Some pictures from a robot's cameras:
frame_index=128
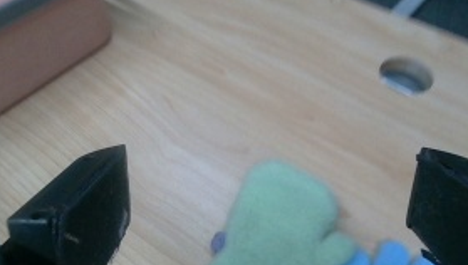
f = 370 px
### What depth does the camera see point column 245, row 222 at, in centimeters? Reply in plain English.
24.2 centimetres, roughly.

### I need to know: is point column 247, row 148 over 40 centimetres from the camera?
No.

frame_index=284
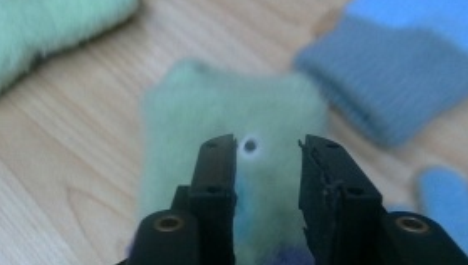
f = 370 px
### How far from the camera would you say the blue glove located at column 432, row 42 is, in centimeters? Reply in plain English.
The camera is 16.2 centimetres from the blue glove located at column 432, row 42.

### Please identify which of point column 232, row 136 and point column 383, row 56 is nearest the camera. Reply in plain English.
Point column 232, row 136.

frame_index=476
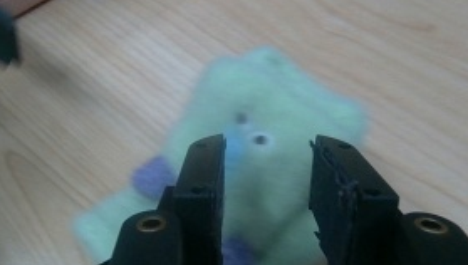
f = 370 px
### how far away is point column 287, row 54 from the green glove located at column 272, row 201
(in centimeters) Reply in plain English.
It comes to 13.4 centimetres.

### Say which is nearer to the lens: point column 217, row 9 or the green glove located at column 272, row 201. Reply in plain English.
The green glove located at column 272, row 201 sits closer.

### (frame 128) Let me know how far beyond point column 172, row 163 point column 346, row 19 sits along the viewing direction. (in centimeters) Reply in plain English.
11.6 centimetres behind.

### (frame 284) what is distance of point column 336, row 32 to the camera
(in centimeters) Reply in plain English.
Close to 16.3 centimetres.

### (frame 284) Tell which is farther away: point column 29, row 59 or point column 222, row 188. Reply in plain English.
Point column 29, row 59 is the more distant one.

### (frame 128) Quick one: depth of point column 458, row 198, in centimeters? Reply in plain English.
I'd say 7.3 centimetres.

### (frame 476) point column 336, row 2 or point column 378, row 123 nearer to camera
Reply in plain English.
The closer one is point column 378, row 123.

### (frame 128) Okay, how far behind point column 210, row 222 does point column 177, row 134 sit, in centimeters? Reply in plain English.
Point column 177, row 134 is farther by 4.9 centimetres.

